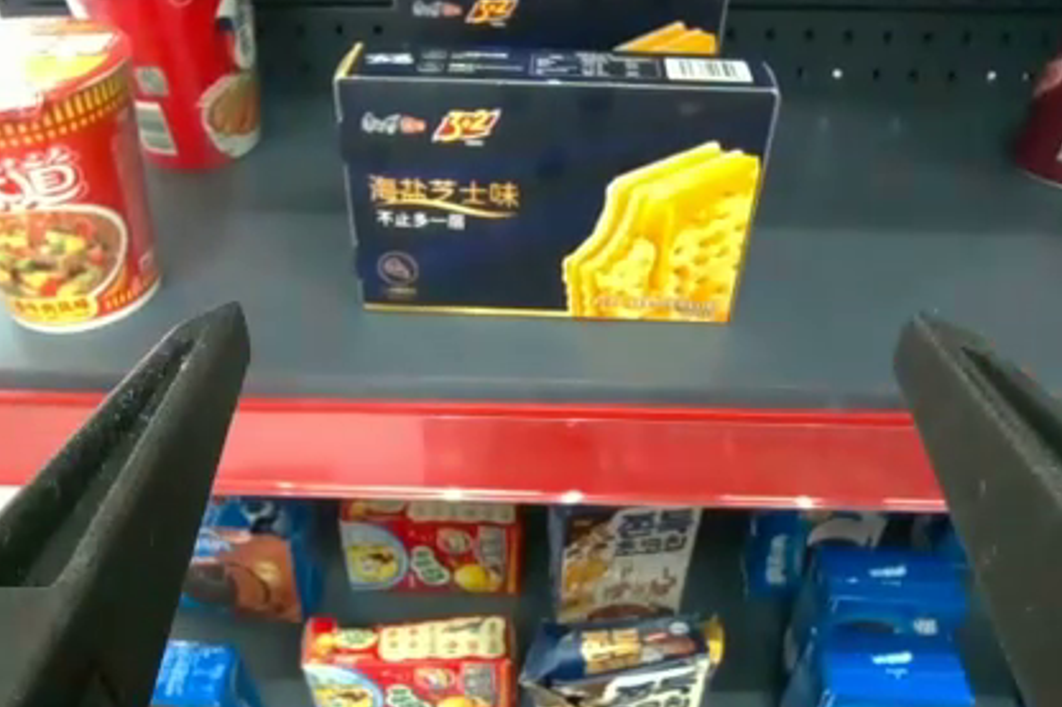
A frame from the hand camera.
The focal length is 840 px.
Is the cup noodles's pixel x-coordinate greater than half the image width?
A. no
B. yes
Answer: A. no
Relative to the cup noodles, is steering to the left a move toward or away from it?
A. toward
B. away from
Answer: A. toward
